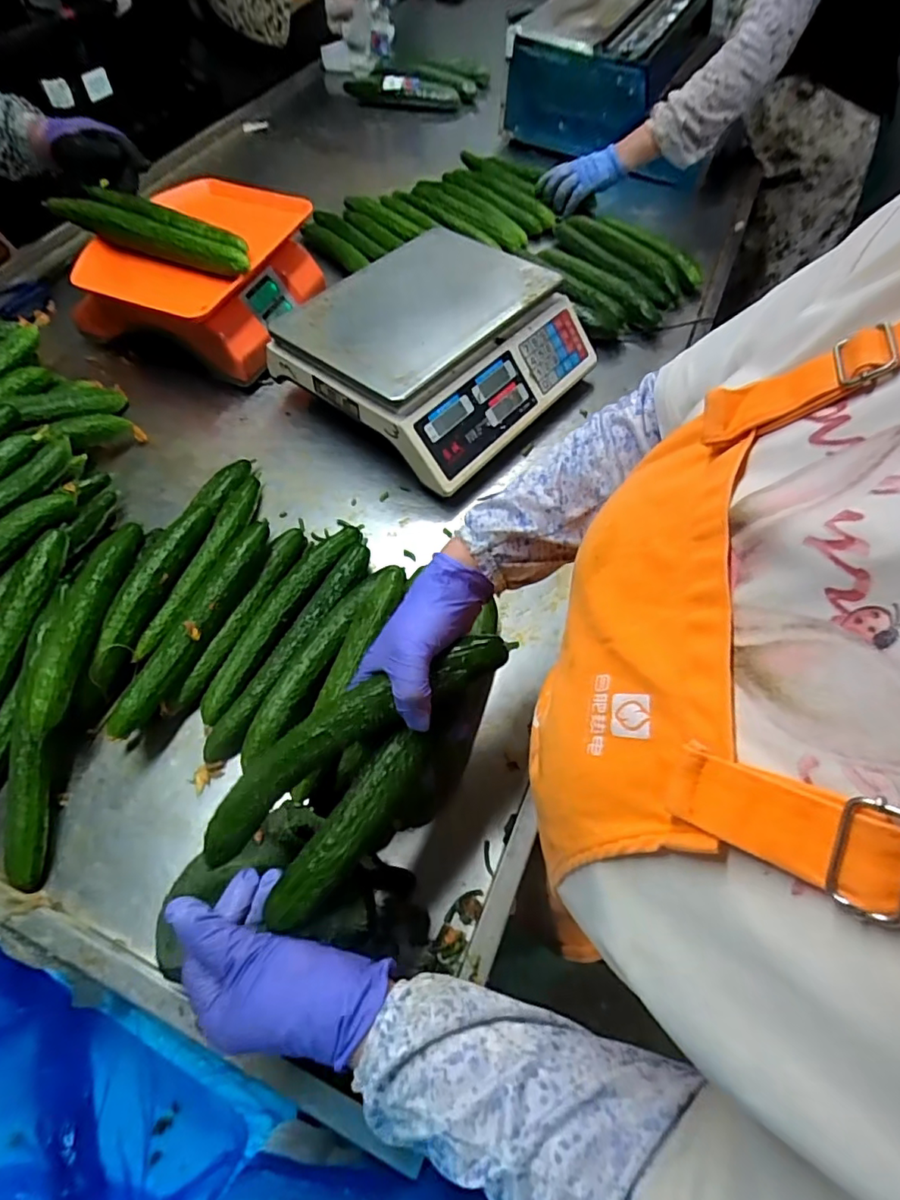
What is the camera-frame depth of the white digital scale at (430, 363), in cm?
71.4
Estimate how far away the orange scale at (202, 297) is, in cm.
78.7
